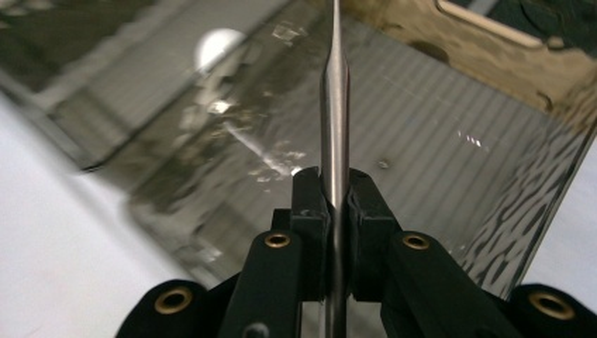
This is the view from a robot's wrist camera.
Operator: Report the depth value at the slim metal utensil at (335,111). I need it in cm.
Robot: It's 9.3 cm away.
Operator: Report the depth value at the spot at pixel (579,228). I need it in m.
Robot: It's about 0.195 m away.
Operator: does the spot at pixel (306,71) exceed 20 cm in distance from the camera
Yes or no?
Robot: yes
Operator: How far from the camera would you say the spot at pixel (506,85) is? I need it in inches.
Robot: I'd estimate 9.5 in.
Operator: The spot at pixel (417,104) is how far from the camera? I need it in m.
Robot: Depth: 0.241 m.
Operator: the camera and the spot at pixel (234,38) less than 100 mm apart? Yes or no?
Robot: no
